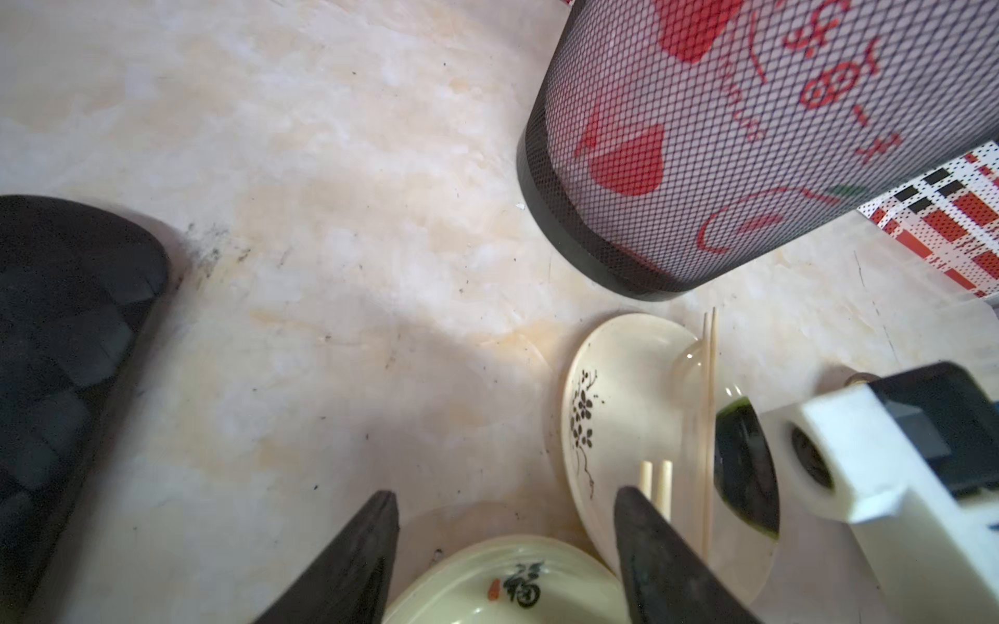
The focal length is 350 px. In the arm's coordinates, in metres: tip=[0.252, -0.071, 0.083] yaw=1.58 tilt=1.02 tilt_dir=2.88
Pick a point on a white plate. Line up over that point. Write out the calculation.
White plate: at (636, 375)
Spot straight below the gripper: (440, 508)
Offset right in the picture ≈ 0.118 m
Offset up in the picture ≈ 0.069 m
Picture right, in the arm's axes = (cos(yaw), sin(yaw)) = (cos(1.58), sin(1.58)) = (-0.009, 1.000)
Picture up, in the arm's axes = (-sin(yaw), cos(yaw)) = (-1.000, -0.009)
Move = offset right * picture right + offset up * picture up = 0.118 * (-0.009, 1.000) + 0.069 * (-1.000, -0.009) = (-0.070, 0.117) m
Target = tip + move = (0.252, -0.071) + (-0.070, 0.117) = (0.182, 0.046) m
Distance to move = sqrt((-0.070)^2 + 0.117^2) = 0.136 m
Already lined up (within 0.02 m)? 0.136 >= 0.02, so no
